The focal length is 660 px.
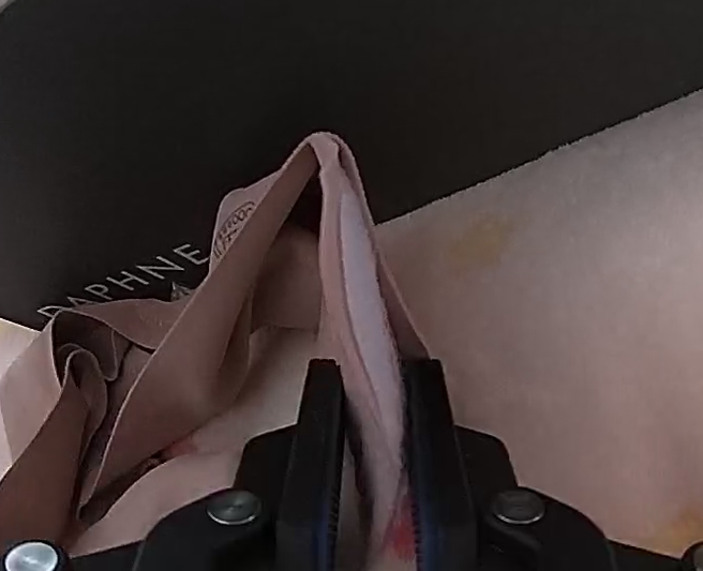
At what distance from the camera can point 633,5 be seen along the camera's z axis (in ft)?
0.365

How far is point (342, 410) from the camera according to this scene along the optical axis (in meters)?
0.102

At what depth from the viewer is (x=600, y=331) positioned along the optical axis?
0.128 meters

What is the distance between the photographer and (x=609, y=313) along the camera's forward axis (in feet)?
0.422

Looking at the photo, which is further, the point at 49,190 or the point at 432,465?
the point at 49,190

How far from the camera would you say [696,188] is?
127 millimetres

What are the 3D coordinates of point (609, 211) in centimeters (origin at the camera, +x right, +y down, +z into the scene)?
(5.6, -1.5, 13.5)

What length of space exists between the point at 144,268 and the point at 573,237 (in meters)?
0.110

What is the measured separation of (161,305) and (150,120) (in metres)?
0.075

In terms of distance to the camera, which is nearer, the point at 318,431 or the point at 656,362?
the point at 318,431

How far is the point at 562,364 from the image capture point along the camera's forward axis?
5.12 inches

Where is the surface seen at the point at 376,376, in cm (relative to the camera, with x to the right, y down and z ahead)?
(0.4, 1.4, 10.2)

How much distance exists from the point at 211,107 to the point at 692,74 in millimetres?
105

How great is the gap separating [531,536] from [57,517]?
5.60 inches

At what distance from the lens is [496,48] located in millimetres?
119

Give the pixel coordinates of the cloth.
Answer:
[271, 290]

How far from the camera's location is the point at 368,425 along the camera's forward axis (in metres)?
0.102

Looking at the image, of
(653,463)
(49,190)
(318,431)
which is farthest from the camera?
(49,190)
